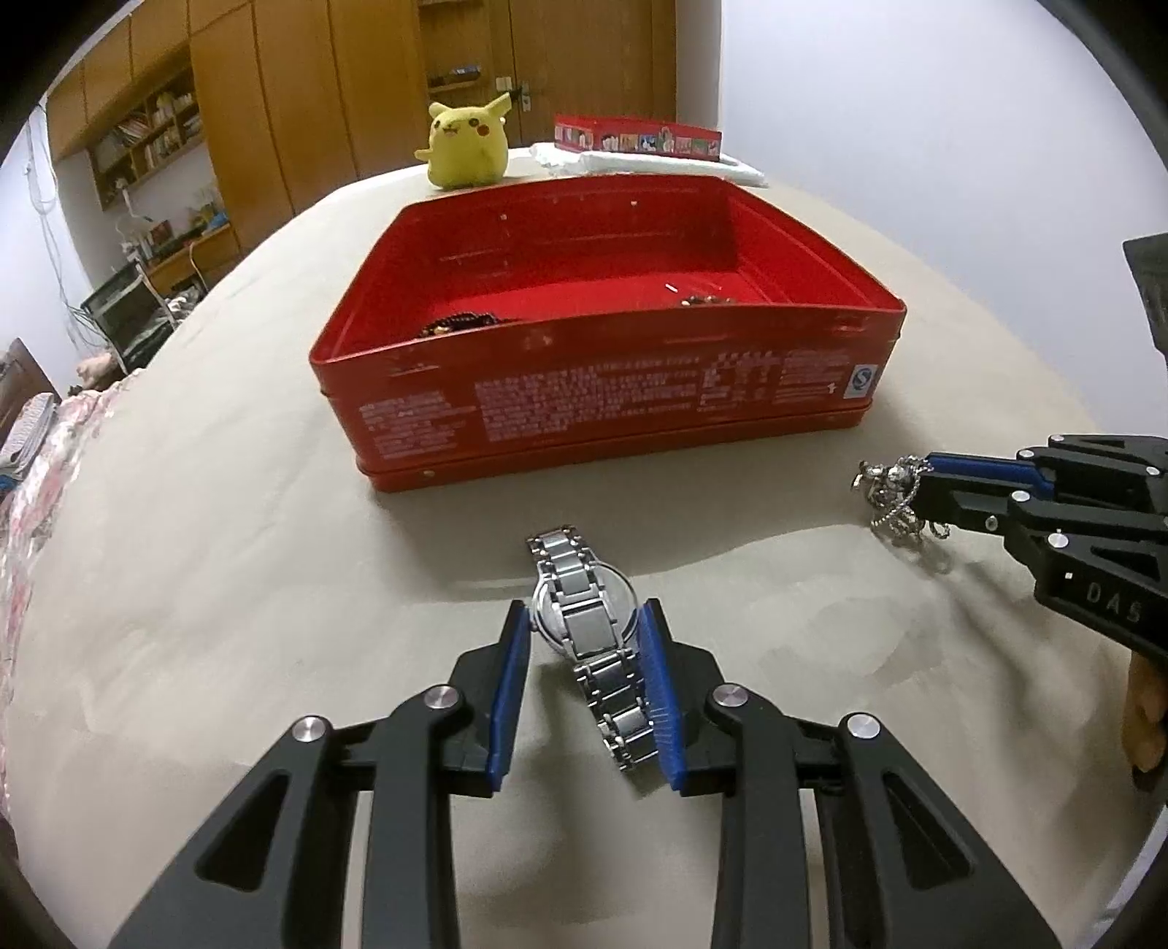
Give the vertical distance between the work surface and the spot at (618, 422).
Its height is 1.9 cm.

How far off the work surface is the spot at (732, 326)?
Its height is 5.8 cm.

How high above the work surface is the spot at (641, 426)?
Its height is 1.5 cm.

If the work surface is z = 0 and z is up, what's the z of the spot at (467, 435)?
It's 2.3 cm up.

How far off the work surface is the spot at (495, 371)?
It's 4.9 cm up.

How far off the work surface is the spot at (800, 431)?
Its height is 0.0 cm.

